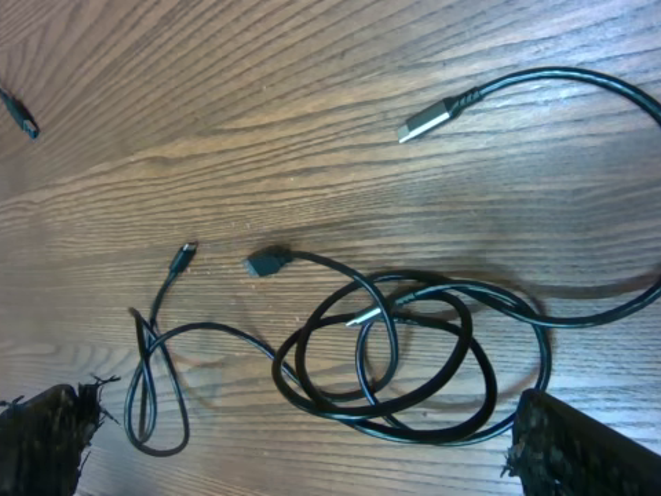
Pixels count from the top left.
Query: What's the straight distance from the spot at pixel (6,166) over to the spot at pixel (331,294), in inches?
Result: 14.8 in
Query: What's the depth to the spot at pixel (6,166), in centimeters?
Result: 42.8 cm
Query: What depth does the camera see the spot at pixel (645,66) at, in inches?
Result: 7.1 in
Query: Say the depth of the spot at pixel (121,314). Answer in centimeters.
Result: 39.2 cm
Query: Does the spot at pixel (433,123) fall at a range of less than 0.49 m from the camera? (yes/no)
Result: yes
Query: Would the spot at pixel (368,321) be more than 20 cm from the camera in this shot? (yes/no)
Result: yes
